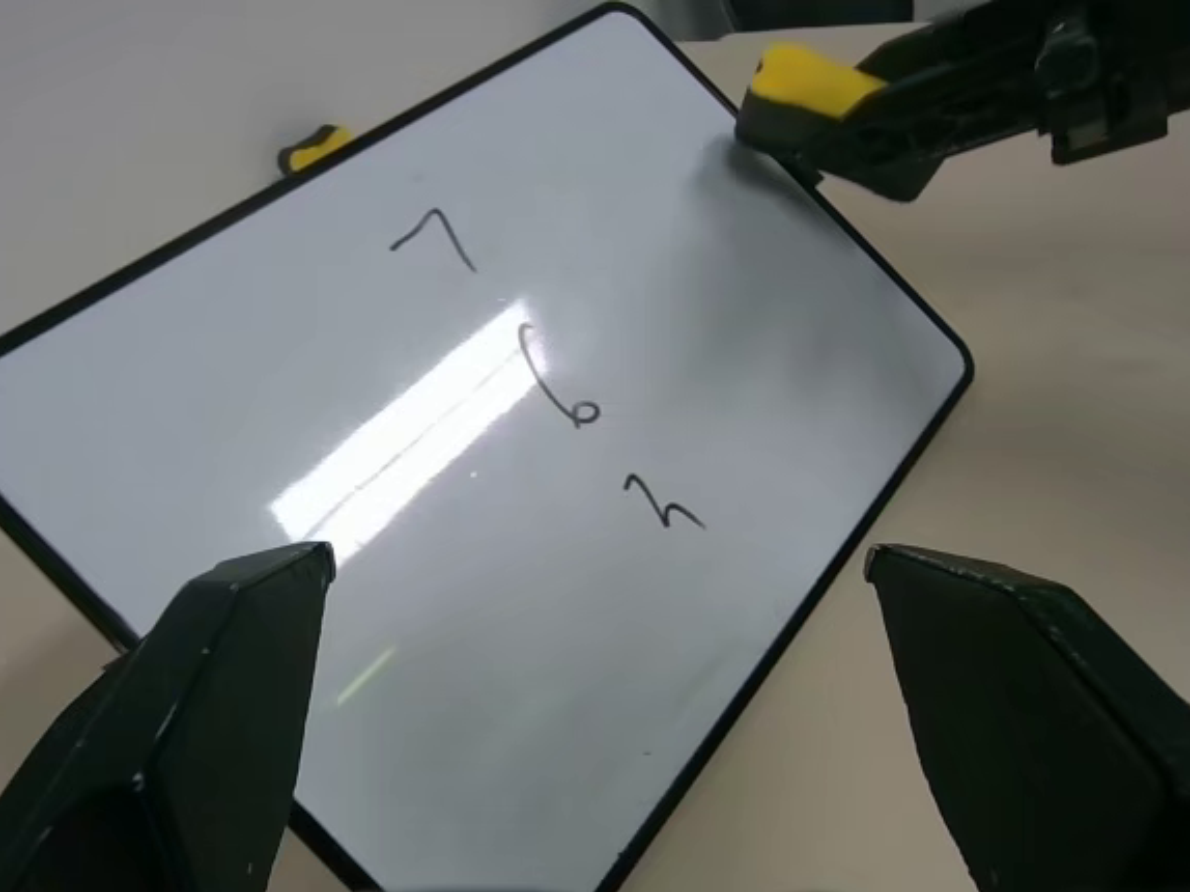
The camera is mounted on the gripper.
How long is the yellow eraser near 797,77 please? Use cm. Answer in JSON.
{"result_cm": 3.6}
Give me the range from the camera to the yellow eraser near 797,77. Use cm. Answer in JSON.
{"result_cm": 25.9}
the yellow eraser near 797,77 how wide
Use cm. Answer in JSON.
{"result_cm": 1.6}
